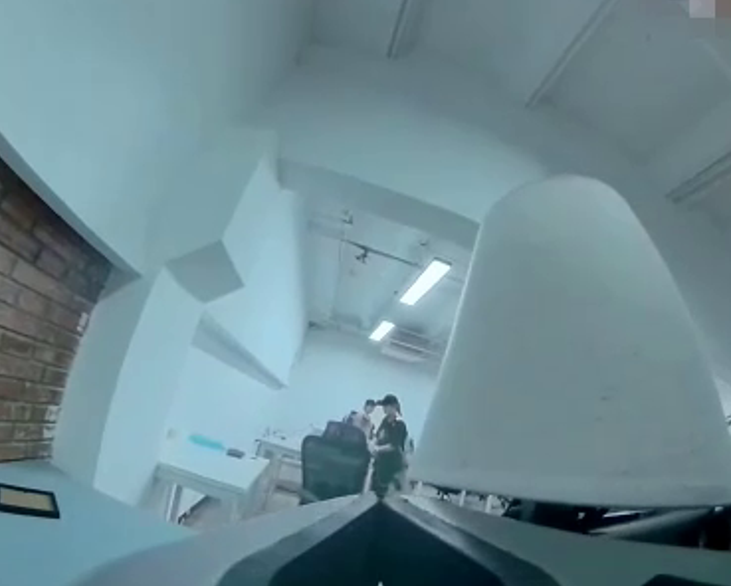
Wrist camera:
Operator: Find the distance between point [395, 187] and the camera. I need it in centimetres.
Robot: About 135 cm
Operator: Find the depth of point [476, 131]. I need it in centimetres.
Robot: About 159 cm
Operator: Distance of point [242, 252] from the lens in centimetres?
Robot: About 122 cm
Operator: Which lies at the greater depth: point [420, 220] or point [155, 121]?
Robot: Point [420, 220]
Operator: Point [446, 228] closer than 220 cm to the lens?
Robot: Yes
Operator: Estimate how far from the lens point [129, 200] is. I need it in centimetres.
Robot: About 76 cm
